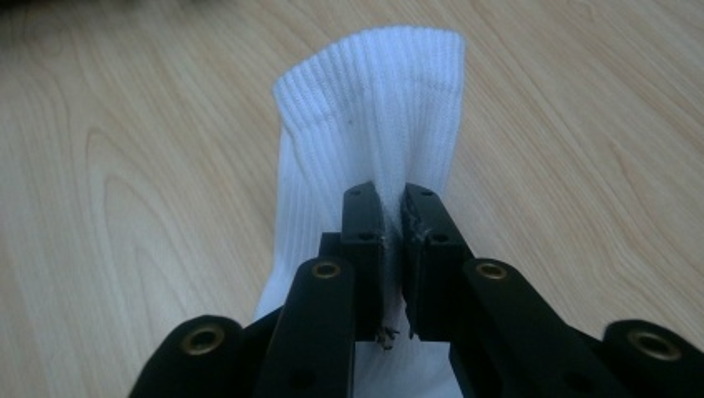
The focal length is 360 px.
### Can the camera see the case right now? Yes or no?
no

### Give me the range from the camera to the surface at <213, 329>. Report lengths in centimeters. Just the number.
6.1

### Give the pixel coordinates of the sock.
<366, 106>

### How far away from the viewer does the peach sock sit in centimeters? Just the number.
can't see any peach sock

